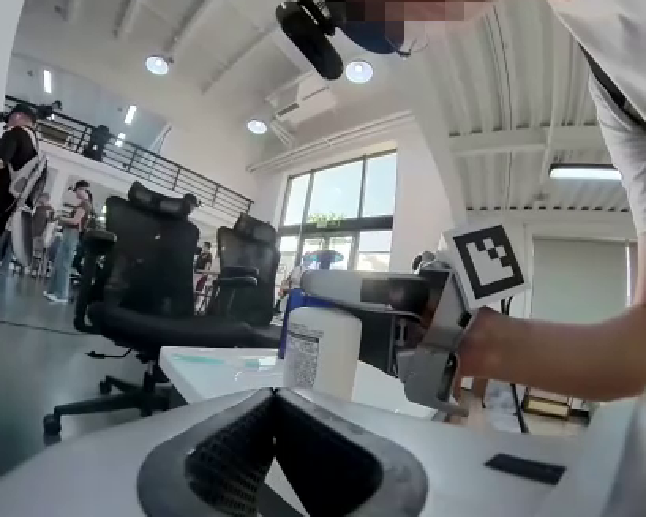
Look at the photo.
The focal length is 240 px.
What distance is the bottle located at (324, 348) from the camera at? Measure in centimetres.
19.5 centimetres
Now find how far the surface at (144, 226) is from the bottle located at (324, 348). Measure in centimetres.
121.4 centimetres
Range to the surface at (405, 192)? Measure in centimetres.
468.4 centimetres
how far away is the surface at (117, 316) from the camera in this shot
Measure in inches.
18.0 inches
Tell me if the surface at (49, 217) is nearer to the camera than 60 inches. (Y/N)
N
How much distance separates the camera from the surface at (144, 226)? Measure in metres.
0.985 metres
